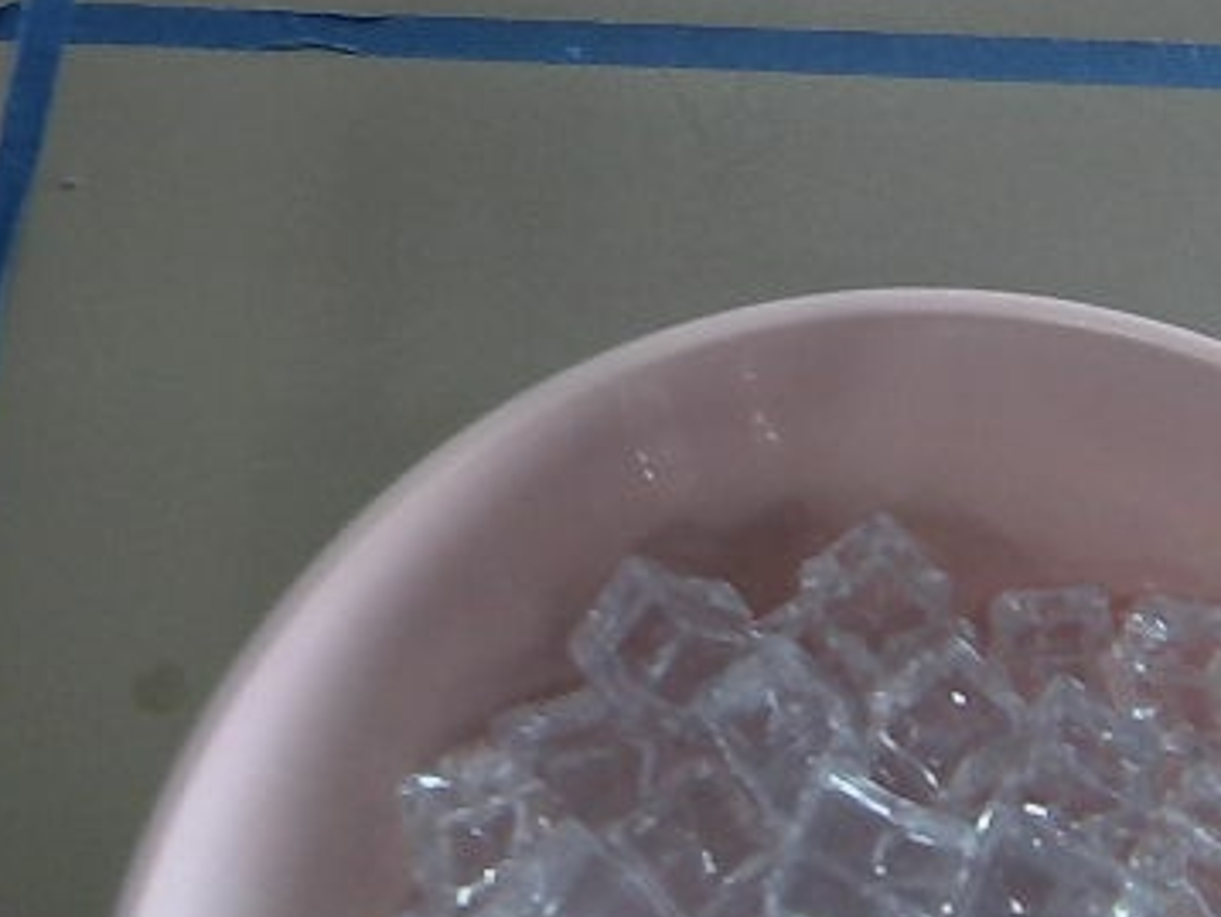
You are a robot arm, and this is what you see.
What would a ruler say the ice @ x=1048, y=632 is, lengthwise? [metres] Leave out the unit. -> 0.018
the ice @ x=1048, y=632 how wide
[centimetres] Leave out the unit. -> 1.3
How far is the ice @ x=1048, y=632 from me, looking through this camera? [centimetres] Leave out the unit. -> 24.8
